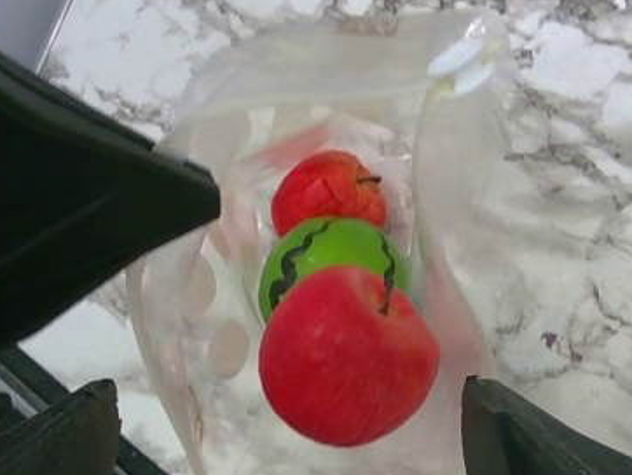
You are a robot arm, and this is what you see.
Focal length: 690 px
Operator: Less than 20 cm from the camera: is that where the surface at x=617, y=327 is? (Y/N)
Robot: N
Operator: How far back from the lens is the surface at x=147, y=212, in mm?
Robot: Roughly 189 mm
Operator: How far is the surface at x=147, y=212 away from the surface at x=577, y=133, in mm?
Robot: Roughly 291 mm
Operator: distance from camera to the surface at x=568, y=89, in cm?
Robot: Roughly 40.6 cm
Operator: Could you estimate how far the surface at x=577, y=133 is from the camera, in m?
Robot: Roughly 0.398 m
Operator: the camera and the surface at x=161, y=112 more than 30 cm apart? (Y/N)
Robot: Y
